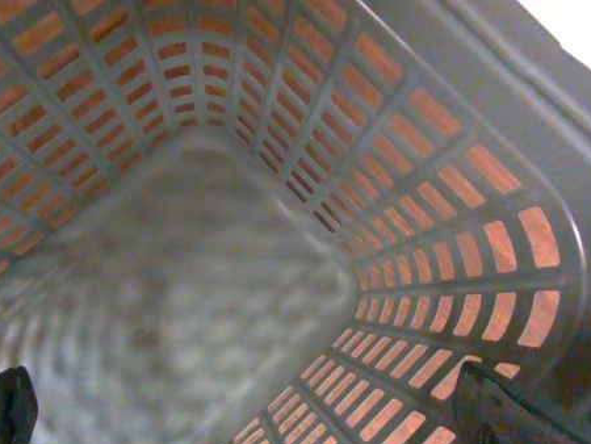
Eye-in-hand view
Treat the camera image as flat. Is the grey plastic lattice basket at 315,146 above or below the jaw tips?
above
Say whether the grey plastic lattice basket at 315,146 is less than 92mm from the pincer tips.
nope
